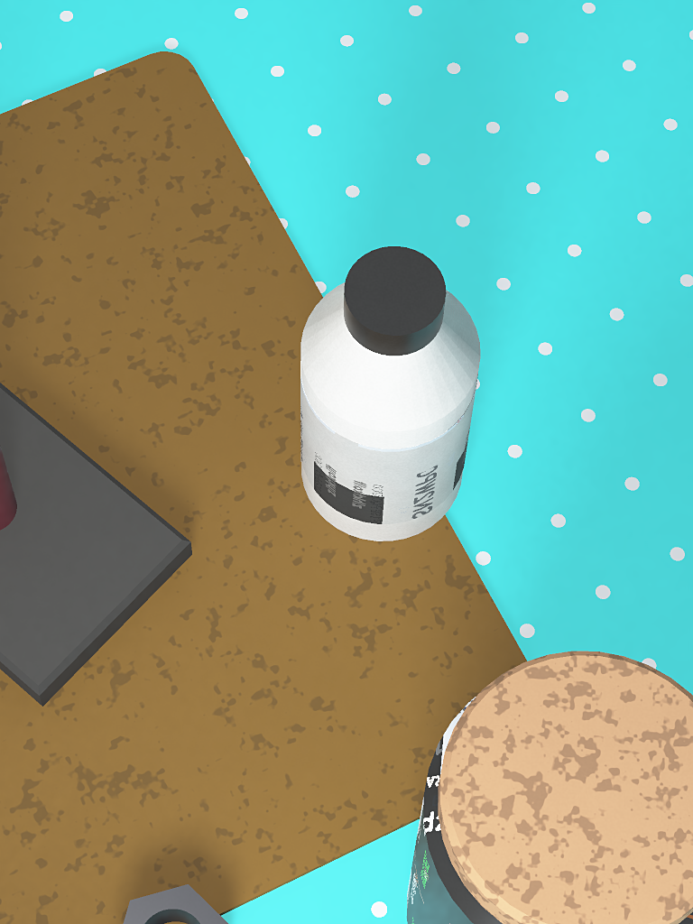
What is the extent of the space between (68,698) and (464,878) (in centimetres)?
19.8

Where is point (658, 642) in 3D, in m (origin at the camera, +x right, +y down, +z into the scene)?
(0.104, 0.060, 0.758)

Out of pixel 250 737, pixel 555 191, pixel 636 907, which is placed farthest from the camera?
pixel 555 191

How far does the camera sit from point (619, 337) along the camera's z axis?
0.805 m

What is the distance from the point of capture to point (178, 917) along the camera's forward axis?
70.8cm

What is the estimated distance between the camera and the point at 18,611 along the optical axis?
74.0cm

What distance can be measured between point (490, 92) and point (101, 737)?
286mm

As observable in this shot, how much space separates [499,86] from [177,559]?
0.228 metres

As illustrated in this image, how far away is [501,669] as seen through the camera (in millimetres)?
750

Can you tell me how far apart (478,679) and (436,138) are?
212 millimetres

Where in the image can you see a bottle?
(387,397)

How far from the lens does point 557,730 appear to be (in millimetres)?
600

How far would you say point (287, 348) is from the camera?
0.798 metres

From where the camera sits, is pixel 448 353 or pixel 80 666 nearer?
pixel 448 353

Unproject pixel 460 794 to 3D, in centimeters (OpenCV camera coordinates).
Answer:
(3.0, 8.7, 59.2)

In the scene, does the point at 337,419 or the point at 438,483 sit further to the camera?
the point at 438,483

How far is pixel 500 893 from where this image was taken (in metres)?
0.581

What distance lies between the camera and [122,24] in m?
0.857
